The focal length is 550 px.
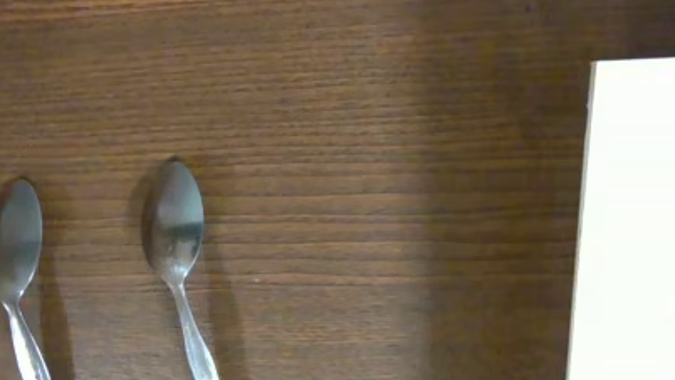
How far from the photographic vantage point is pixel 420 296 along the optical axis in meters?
0.210

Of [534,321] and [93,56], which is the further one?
[534,321]

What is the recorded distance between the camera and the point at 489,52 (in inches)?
7.76

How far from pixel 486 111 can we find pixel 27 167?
170mm

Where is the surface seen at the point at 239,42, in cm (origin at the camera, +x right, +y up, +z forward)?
(-3.5, 5.2, 19.4)

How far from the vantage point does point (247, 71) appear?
195mm

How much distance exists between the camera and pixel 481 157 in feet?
0.665

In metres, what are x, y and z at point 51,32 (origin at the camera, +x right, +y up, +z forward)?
(-0.103, 0.057, 0.190)

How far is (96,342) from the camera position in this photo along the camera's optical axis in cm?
20.8

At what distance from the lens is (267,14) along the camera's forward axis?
19.3 cm

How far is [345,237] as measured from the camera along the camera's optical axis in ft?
0.675

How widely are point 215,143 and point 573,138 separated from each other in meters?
0.128

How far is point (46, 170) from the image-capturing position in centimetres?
19.7

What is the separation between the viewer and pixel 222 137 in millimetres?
198

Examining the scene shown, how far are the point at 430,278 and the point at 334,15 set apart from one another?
10.1 cm

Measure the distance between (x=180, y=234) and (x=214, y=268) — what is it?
0.060 feet

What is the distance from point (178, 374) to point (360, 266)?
86mm

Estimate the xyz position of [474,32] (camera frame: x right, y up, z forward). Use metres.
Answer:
(0.046, 0.054, 0.196)

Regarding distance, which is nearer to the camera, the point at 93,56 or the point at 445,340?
the point at 93,56

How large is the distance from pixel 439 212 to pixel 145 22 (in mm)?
126
